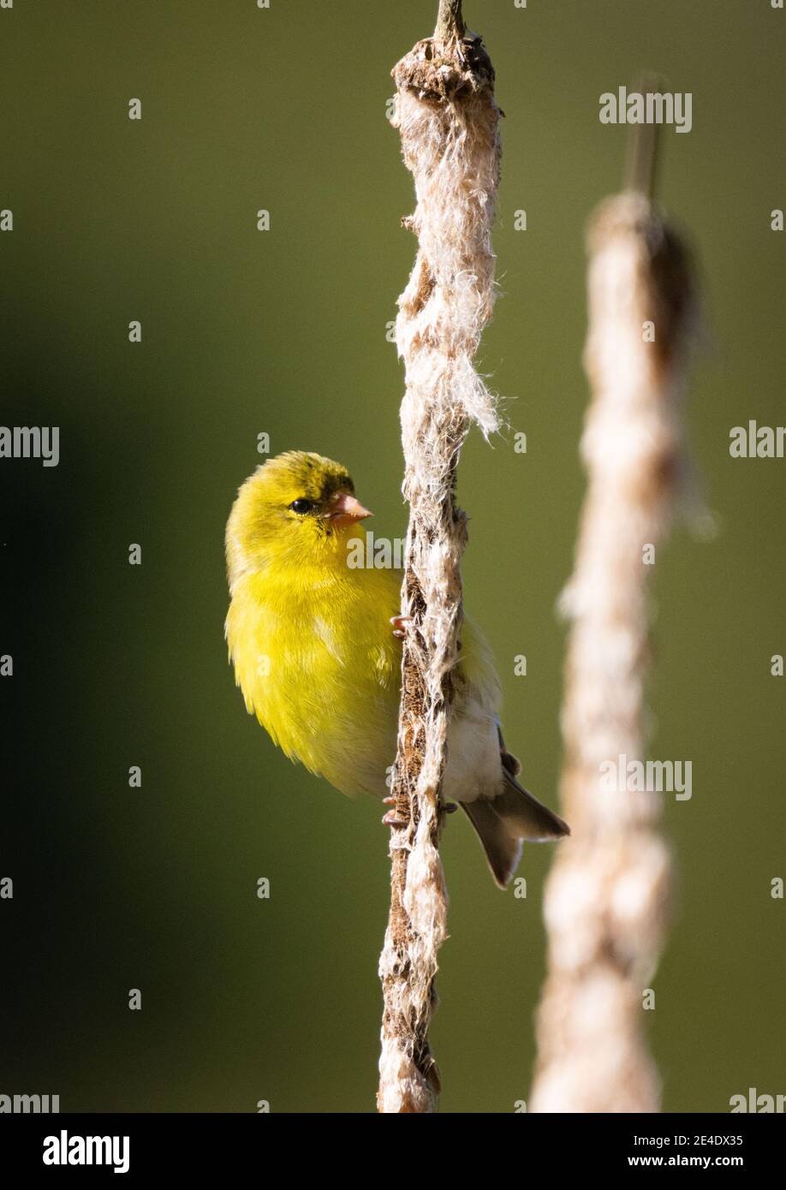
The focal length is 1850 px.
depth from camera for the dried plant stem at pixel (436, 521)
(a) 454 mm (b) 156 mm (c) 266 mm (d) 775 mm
(a) 454 mm
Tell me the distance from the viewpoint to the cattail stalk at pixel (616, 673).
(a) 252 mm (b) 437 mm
(b) 437 mm
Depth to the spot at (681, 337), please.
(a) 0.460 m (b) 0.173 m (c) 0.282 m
(a) 0.460 m
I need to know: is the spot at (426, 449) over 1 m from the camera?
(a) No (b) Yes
(a) No
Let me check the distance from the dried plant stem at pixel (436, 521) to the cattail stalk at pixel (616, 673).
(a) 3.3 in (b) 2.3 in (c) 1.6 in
(b) 2.3 in
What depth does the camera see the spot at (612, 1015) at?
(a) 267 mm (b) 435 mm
(b) 435 mm
